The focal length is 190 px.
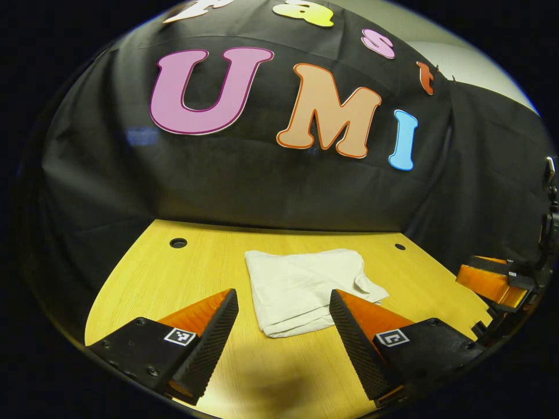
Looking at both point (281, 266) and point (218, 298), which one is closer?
point (218, 298)

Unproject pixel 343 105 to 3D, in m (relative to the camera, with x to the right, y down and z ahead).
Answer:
(0.188, -0.360, 0.456)

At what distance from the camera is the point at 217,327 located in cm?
9.0

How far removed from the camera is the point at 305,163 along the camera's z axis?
1.751ft

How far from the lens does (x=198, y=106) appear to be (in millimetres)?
381

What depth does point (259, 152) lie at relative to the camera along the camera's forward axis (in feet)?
1.617

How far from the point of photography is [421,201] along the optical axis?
29.32 inches

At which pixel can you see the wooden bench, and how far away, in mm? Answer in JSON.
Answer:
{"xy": [161, 279], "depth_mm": 368}

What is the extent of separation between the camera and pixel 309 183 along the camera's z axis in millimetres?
566

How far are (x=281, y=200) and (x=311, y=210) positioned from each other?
0.383ft

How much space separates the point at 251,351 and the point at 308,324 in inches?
5.13

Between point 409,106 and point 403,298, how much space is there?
0.792 m

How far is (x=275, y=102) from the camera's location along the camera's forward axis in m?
0.422

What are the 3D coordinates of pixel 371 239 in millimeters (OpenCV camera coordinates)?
(392, 145, 719)

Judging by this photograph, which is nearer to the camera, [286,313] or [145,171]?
[286,313]

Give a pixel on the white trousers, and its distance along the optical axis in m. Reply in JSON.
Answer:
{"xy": [307, 286], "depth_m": 0.367}

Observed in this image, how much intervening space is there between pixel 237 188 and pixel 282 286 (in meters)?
0.337

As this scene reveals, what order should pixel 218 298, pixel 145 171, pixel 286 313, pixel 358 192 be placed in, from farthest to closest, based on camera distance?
pixel 358 192, pixel 145 171, pixel 286 313, pixel 218 298

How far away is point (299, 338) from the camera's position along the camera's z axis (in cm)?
28.6
